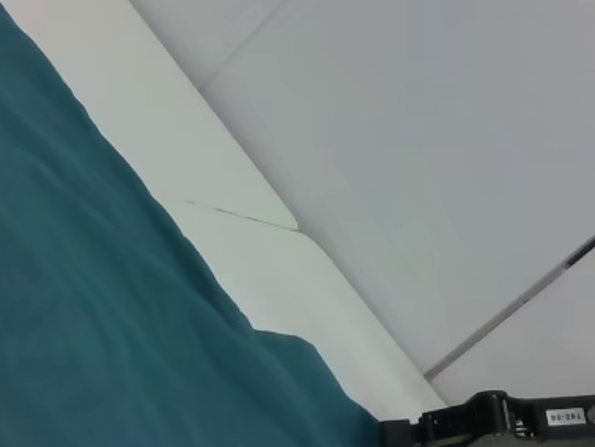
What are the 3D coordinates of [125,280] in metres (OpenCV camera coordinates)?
(-0.095, 0.032, 0.524)

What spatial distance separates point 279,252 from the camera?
79.9 centimetres

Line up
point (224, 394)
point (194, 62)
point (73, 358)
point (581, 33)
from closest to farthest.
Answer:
point (73, 358) → point (224, 394) → point (581, 33) → point (194, 62)

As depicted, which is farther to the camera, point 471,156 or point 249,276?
point 471,156

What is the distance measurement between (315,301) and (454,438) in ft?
0.705

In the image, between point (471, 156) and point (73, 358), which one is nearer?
point (73, 358)

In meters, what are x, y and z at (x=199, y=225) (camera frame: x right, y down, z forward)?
(-0.071, 0.002, 0.694)

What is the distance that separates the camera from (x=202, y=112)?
927mm

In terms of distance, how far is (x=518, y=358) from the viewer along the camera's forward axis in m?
0.831

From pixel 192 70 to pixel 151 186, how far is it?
0.341 metres

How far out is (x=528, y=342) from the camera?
2.715 feet

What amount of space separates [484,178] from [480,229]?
44mm

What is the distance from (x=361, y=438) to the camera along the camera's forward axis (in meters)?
0.623

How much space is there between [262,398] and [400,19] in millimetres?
463

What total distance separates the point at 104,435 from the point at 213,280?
20.9 centimetres

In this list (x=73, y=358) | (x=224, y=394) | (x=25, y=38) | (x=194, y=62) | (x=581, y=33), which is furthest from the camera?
(x=194, y=62)

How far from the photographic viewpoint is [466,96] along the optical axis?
0.860m

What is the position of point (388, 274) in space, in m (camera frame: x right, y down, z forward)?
(0.082, 0.047, 0.886)

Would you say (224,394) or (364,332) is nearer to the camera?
(224,394)

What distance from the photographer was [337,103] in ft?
3.003

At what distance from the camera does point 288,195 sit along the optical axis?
36.74 inches

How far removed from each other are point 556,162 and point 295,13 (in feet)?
0.945

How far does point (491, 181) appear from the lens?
0.848 m
